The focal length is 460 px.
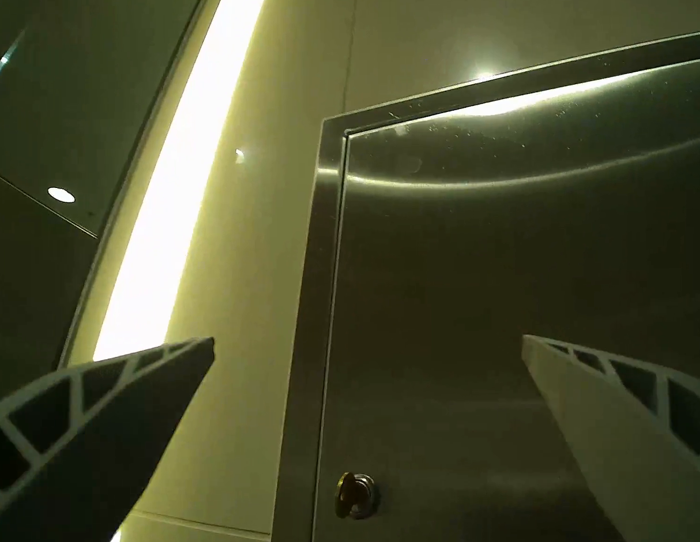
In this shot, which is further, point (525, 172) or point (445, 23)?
point (445, 23)

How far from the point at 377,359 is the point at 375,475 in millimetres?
63

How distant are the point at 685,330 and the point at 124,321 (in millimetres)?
385

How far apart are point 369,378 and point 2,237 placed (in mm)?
888

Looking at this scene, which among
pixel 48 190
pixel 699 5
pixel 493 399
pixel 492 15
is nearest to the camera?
pixel 493 399

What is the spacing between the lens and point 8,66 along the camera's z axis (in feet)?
2.79

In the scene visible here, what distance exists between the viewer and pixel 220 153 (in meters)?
0.44

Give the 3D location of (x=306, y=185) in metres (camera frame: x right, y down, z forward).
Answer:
(-0.037, -0.069, 0.371)

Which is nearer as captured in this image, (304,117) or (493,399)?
(493,399)

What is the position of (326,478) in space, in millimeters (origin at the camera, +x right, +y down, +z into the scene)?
(-13, 115, 258)

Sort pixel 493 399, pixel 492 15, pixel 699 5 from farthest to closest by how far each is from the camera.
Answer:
1. pixel 492 15
2. pixel 699 5
3. pixel 493 399

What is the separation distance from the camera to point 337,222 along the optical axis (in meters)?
0.33

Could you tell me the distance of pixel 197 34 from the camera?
47.5 cm

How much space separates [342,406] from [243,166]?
24.3 cm

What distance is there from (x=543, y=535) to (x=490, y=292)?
0.13m

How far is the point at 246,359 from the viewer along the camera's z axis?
323 millimetres

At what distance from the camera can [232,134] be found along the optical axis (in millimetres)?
442

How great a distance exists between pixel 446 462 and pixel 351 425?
0.06 meters

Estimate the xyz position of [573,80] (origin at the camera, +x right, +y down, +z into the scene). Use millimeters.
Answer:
(158, -133, 296)

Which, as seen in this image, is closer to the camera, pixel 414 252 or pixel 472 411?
pixel 472 411

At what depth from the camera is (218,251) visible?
1.245ft

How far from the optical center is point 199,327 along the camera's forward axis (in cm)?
35.4

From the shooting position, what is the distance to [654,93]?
26.4 centimetres
